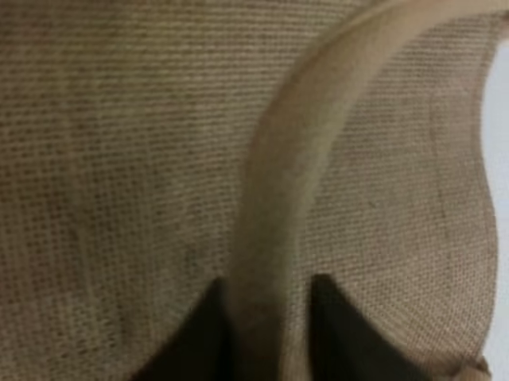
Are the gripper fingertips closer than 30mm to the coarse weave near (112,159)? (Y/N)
N.
